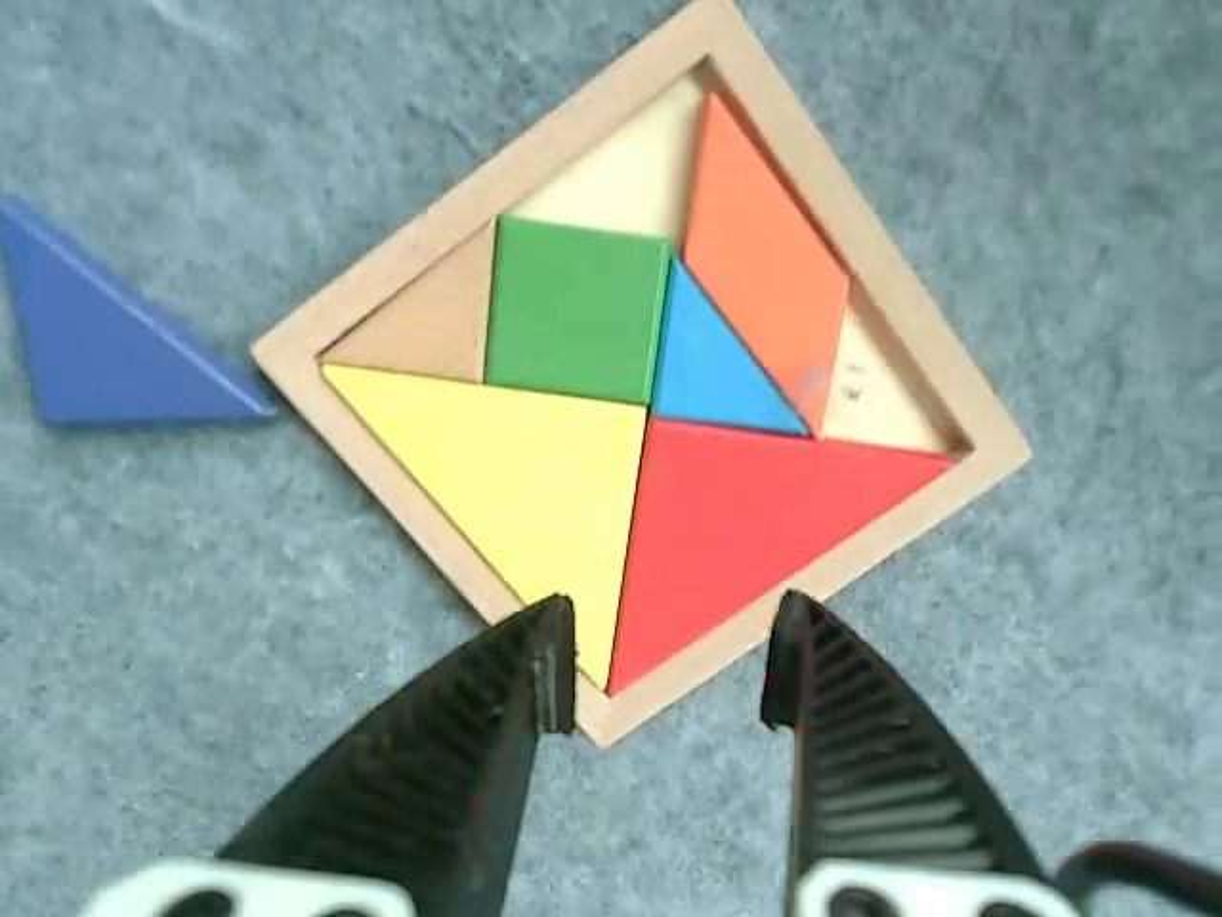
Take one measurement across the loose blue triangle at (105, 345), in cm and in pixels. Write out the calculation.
Real size: about 3.3 cm
Endpoints: (46, 423), (141, 300)
Size in the image = sqrt((141 - 46)^2 + (423 - 300)^2) = 155 px
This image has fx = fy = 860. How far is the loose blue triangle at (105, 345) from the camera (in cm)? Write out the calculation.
Depth = focal length * real size / size in the image = 860 * 3.3 / 155 = 18.3 cm
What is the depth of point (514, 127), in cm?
17.6
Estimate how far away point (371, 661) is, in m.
0.203
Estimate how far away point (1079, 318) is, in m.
0.191
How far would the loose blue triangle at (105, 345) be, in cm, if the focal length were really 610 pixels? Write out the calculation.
Depth = focal length * real size / size in the image = 610 * 3.3 / 155 = 13.0 cm
